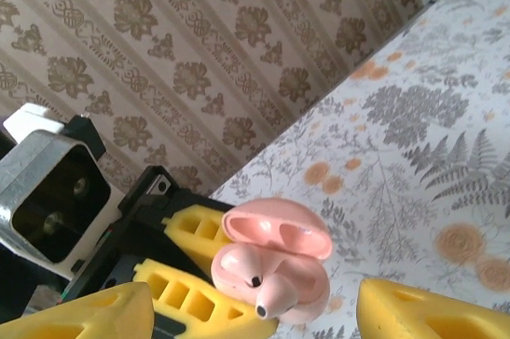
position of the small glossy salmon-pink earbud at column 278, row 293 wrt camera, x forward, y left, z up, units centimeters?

[13.3, -1.0, -4.9]

